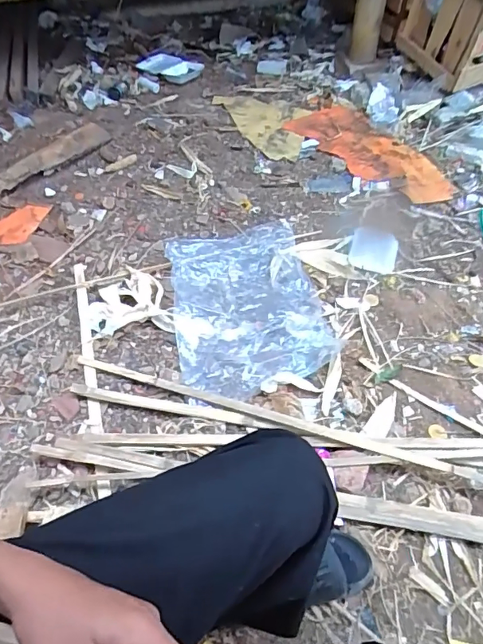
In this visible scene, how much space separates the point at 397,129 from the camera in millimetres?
1618

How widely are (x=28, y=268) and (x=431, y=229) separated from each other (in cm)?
113.5

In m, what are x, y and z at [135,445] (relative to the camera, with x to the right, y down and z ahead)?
(-0.207, 0.241, 0.911)

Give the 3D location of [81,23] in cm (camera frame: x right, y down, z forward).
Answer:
(-75.6, -141.2, 219.8)

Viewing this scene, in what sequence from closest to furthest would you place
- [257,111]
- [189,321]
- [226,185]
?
[189,321] → [226,185] → [257,111]

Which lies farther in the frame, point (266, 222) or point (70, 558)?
point (266, 222)

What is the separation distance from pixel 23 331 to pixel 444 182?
4.295 ft

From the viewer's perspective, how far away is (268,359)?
1042 millimetres

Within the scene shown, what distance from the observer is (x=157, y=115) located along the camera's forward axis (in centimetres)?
177.1

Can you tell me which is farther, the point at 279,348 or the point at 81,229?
the point at 81,229

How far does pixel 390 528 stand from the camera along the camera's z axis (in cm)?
82.2

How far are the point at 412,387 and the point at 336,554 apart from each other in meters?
0.413

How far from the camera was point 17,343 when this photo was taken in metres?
1.112

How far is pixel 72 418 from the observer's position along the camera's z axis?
97.8 centimetres

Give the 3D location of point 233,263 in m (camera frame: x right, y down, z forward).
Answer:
(-0.021, -0.159, 1.261)

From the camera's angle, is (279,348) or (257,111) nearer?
(279,348)

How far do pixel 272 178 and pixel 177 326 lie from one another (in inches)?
26.78

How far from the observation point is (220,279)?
1225 millimetres

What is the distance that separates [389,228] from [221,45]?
131.0 centimetres

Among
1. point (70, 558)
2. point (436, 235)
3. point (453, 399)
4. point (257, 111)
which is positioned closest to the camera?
point (70, 558)

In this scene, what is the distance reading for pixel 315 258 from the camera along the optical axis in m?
1.276

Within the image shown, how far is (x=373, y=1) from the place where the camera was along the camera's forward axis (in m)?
1.778

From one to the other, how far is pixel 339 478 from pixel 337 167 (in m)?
1.082
